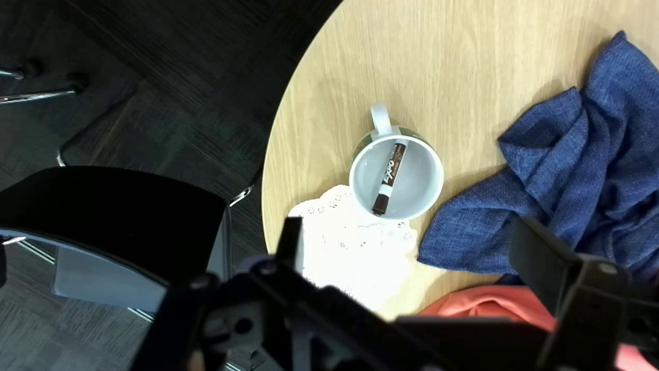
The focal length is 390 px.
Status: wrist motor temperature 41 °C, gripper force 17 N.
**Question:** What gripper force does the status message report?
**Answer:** The reported gripper force is 17 N.

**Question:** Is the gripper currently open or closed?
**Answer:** The gripper is open.

**Question:** what depth is the worktop at x=456, y=60 at
In cm, please. A rough figure will do. Tell me briefly.
**Answer:** Maybe 51 cm.

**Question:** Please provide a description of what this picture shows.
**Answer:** The picture shows a gripper above a light wooden table that holds a mug with a marker inside it, a white doily and two pieces of fabric, with a dark chair standing on the dark floor beside the table.

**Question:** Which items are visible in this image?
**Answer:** A mug, a marker, a white lacy doily, a blue cloth, a red-orange cloth, a table, a chair and parts of a gripper are visible.

